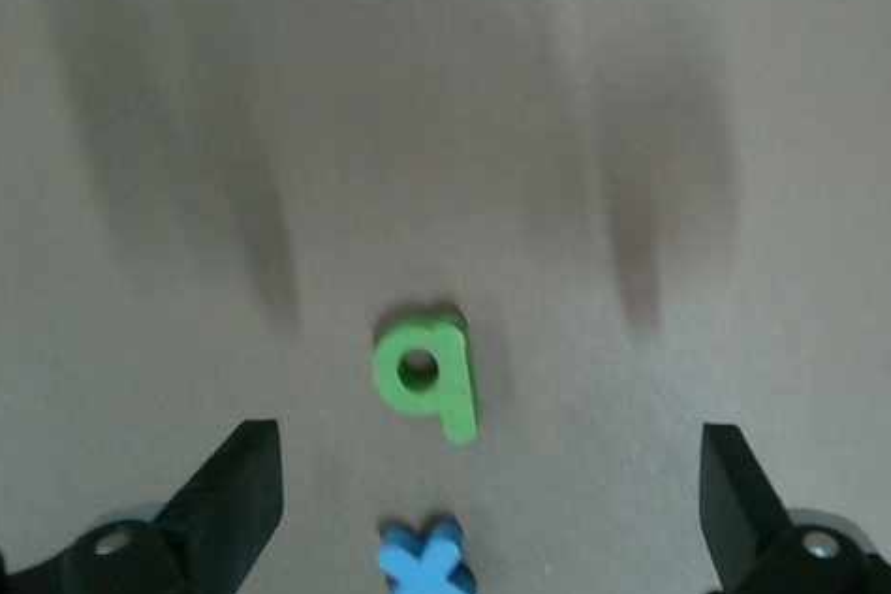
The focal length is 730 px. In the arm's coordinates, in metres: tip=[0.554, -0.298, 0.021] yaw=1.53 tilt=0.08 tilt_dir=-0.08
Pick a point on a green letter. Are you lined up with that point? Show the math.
Green letter: at (429, 378)
Spot straight below the gripper: (497, 409)
Gap right in the picture ≈ -0.017 m
Gap up in the picture ≈ 0.009 m
Picture right, in the arm's axes = (cos(yaw), sin(yaw)) = (cos(1.53), sin(1.53)) = (0.041, 0.999)
Picture up, in the arm's axes = (-sin(yaw), cos(yaw)) = (-0.999, 0.041)
Move = gap right × picture right + gap up × picture up = -0.017 × (0.041, 0.999) + 0.009 × (-0.999, 0.041) = (-0.010, -0.017) m
New position = tip + move = (0.554, -0.298) + (-0.010, -0.017) = (0.544, -0.315) m
Length of the move = √((-0.010)² + (-0.017)²) = 0.01972 m
Lined up (within 0.02 m)? 0.01972 < 0.02, so yes
